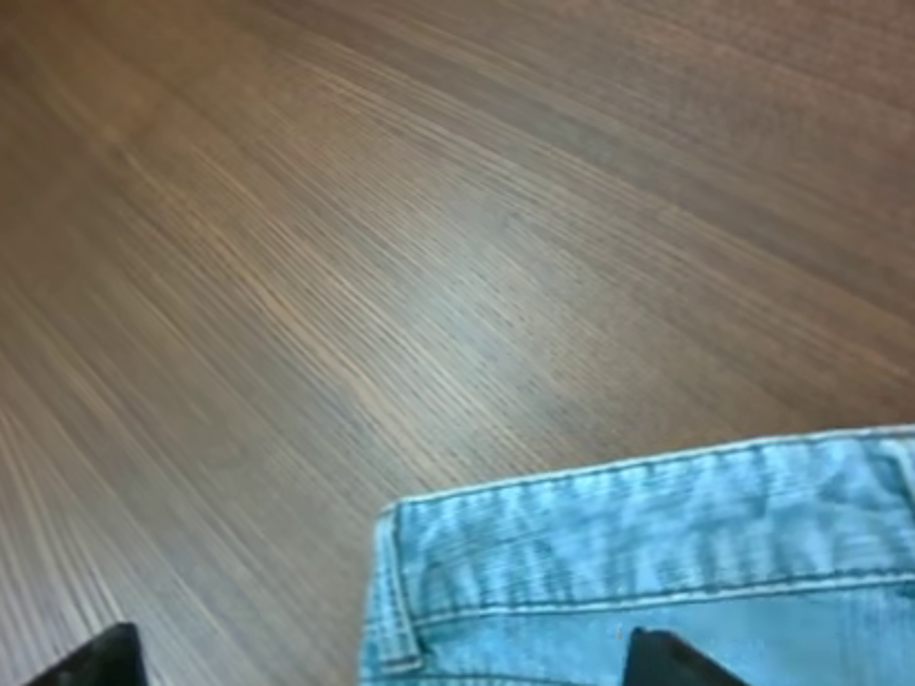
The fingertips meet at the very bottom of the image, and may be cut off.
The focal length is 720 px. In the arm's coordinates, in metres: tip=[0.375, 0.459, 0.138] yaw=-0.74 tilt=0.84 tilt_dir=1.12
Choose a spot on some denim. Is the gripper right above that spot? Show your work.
Denim: pixel (880, 565)
Where the gripper would land: (535, 669)
Offset right in the image ≈ 0.087 m
Offset up in the image ≈ 0.024 m
Image right, in the arm's axes = (cos(yaw), sin(yaw)) = (cos(-0.74), sin(-0.74)) = (0.738, -0.674)
Image up, in the arm's axes = (-sin(yaw), cos(yaw)) = (0.674, 0.738)
Move = offset right × image right + offset up × image up = 0.087 × (0.738, -0.674) + 0.024 × (0.674, 0.738) = (0.080, -0.041) m
Goal = tip + move = (0.375, 0.459) + (0.080, -0.041) = (0.455, 0.418) m
Distance to move = √(0.080² + (-0.041)²) = 0.090 m
Lined up (within 0.02 m)? 0.090 ≥ 0.02, so no
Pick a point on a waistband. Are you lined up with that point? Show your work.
Waistband: pixel (816, 511)
Where the gripper would land: (535, 669)
Offset right in the image ≈ 0.075 m
Offset up in the image ≈ 0.038 m
Image right, in the arm's axes = (cos(yaw), sin(yaw)) = (cos(-0.74), sin(-0.74)) = (0.738, -0.674)
Image up, in the arm's axes = (-sin(yaw), cos(yaw)) = (0.674, 0.738)
Move = offset right × image right + offset up × image up = 0.075 × (0.738, -0.674) + 0.038 × (0.674, 0.738) = (0.081, -0.023) m
Goal = tip + move = (0.375, 0.459) + (0.081, -0.023) = (0.456, 0.436) m
Distance to move = √(0.081² + (-0.023)²) = 0.084 m
Lined up (within 0.02 m)? 0.084 ≥ 0.02, so no
